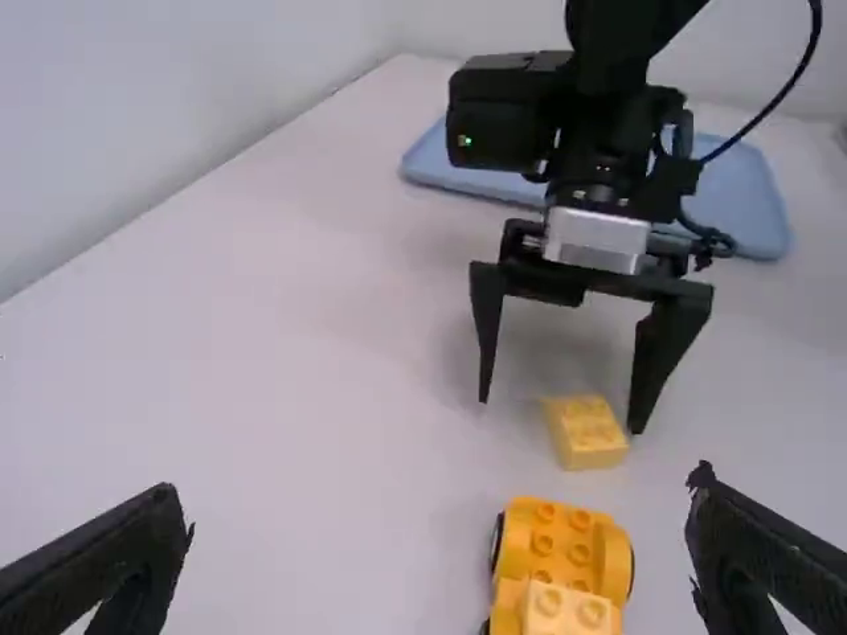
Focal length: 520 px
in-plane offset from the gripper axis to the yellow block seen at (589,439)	84 mm to the right and 108 mm down.
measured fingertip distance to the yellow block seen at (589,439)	206 mm.
